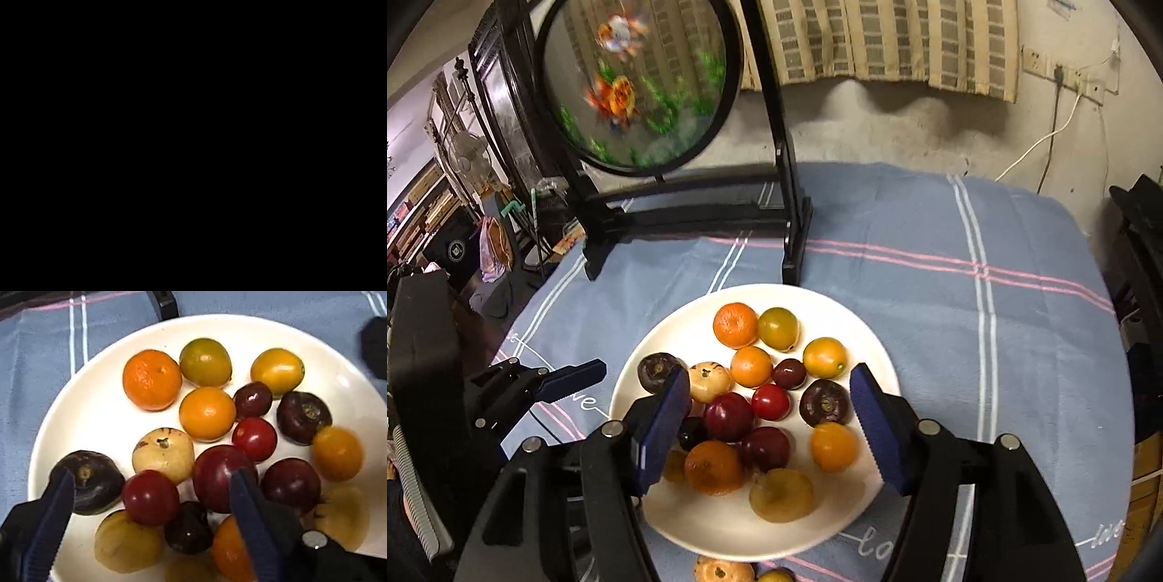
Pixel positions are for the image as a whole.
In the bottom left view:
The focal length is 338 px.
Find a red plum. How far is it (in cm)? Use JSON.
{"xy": [149, 497], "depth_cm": 17.4}
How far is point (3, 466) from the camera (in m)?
0.24
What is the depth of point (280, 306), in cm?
30.4
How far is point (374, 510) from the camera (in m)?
0.18
